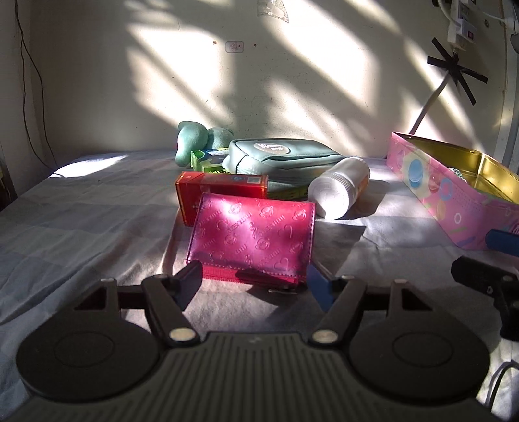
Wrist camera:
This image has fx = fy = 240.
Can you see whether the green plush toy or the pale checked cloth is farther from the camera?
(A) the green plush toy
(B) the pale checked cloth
A
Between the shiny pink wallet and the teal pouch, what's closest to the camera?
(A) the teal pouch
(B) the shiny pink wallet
B
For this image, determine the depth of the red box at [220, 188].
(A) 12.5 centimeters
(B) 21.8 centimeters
B
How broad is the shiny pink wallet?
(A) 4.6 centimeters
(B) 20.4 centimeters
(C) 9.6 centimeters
C
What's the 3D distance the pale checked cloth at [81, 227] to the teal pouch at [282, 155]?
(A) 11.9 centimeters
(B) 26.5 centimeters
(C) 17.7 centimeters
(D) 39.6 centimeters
B
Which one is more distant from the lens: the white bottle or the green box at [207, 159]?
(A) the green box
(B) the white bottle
A
